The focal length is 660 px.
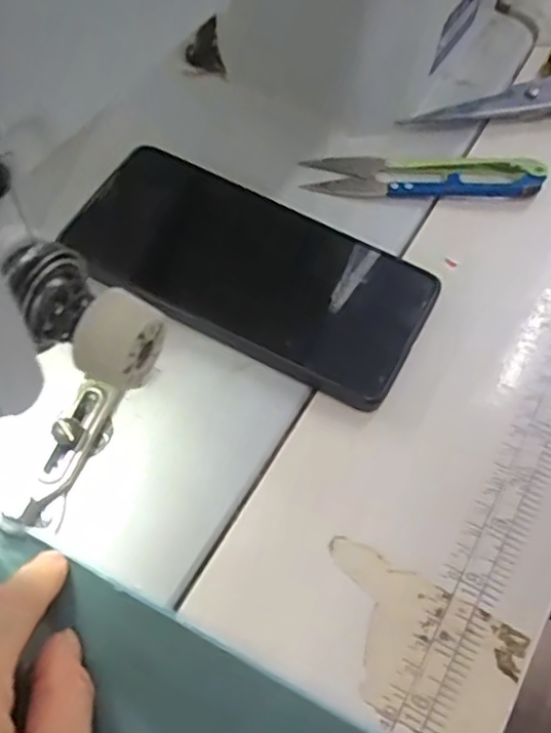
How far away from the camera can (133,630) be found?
22.2 cm

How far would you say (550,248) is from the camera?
1.115ft

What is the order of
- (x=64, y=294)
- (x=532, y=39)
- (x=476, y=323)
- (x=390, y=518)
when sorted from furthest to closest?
(x=532, y=39) > (x=476, y=323) > (x=390, y=518) > (x=64, y=294)

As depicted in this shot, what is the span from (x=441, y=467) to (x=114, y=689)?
0.510ft

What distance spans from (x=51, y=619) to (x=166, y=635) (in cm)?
4.1

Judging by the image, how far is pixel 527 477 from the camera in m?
0.272

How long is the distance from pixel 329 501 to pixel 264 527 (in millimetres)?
29

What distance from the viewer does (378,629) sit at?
23.4 cm

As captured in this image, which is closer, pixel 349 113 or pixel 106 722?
pixel 106 722

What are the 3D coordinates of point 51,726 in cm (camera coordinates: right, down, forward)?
(-6.3, 10.1, 17.1)

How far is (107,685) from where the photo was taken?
21.2 centimetres

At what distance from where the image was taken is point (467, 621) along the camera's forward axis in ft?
0.779

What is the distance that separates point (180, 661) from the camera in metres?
0.217

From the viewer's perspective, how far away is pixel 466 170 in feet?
1.182

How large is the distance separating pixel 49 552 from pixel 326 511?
0.108 metres

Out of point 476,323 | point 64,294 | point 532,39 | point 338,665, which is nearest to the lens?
point 64,294

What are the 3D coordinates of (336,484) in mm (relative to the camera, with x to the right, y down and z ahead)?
(25, 49, 266)

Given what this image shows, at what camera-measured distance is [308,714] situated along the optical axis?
210 millimetres

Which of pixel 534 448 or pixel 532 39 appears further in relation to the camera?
pixel 532 39

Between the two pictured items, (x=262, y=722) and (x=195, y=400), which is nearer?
(x=262, y=722)

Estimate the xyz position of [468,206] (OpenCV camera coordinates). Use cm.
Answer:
(9.8, -7.9, 35.1)

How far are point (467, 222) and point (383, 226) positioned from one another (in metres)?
0.042

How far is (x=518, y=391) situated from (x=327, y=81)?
0.597 feet
